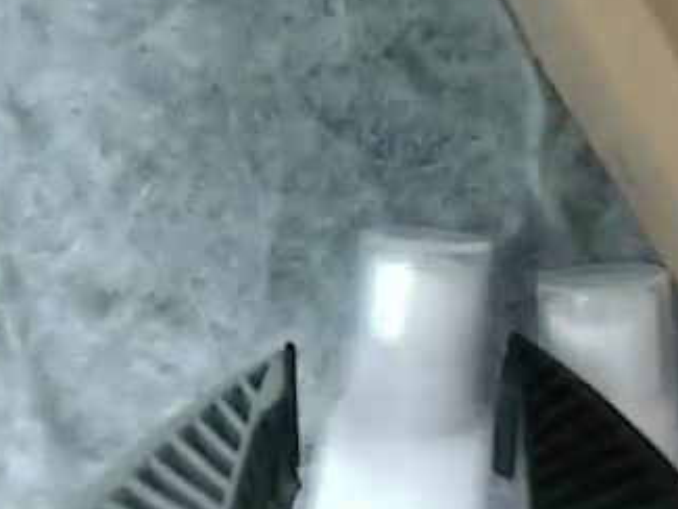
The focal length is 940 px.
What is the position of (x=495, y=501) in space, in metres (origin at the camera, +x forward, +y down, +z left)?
(0.139, 0.037, -0.023)

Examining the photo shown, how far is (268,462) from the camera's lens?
0.375ft

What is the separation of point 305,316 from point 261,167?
0.072ft

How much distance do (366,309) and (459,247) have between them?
0.63 inches

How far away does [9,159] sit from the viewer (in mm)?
135

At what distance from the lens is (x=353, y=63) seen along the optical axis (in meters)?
0.128

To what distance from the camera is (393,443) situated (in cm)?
13.0

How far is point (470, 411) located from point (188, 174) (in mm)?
52

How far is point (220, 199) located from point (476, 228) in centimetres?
3.6

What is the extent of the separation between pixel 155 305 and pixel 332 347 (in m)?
0.026

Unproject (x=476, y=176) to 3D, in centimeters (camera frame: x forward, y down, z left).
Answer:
(13.1, -1.1, -1.9)

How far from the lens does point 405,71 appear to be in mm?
129

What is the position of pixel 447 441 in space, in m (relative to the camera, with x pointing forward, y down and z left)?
(0.131, 0.026, -0.015)

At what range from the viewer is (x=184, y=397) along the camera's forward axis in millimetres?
139

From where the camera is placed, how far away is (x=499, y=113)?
0.422 feet

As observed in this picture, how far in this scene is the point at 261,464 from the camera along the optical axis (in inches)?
4.41

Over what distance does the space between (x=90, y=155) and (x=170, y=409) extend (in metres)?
0.038

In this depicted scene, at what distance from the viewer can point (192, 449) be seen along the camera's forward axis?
0.362 ft
